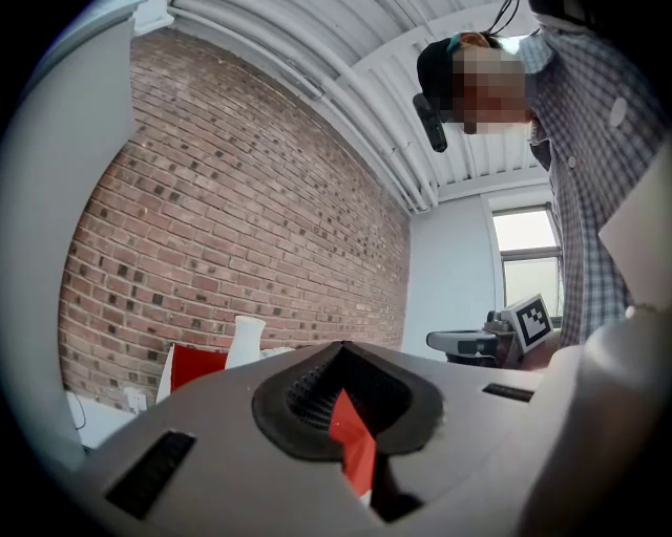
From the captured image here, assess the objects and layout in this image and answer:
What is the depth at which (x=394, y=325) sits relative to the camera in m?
1.679

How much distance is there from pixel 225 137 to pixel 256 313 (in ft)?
2.977

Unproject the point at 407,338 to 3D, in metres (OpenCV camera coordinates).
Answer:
(0.896, 0.916, 1.833)

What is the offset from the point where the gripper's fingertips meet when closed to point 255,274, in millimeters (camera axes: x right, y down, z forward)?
(-398, -18, 595)

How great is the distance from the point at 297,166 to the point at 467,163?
2.045 meters

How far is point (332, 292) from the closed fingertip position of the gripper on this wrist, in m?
0.946

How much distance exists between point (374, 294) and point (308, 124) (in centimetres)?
151.0

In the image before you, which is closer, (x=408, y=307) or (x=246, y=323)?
(x=246, y=323)

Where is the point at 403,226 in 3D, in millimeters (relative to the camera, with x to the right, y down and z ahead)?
(890, -552, 2018)

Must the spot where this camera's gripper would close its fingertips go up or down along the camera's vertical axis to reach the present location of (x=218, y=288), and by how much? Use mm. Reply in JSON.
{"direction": "down", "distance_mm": 42}

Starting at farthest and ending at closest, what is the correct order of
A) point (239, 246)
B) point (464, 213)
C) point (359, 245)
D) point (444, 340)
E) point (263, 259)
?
point (464, 213), point (359, 245), point (263, 259), point (239, 246), point (444, 340)

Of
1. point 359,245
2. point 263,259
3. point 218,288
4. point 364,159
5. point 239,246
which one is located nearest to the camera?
point 218,288

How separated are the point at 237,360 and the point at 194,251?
494 millimetres

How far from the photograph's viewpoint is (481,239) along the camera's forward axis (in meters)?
1.553

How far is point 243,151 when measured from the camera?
64.5cm

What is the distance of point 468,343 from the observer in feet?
0.562

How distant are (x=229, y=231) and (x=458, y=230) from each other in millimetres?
2382

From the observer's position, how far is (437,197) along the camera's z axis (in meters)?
1.821

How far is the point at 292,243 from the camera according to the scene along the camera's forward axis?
0.857 meters

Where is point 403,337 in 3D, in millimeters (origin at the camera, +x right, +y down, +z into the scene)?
(852, 914, 1869)

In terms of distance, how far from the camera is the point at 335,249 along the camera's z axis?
108.9cm

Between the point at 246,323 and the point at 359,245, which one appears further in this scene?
the point at 359,245

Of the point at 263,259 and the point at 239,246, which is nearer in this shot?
the point at 239,246

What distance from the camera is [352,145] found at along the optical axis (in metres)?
1.322

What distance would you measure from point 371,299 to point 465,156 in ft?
6.674

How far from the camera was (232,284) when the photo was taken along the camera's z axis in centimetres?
62.8

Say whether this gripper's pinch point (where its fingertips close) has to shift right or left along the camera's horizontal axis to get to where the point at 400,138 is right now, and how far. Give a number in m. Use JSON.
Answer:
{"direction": "right", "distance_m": 0.545}
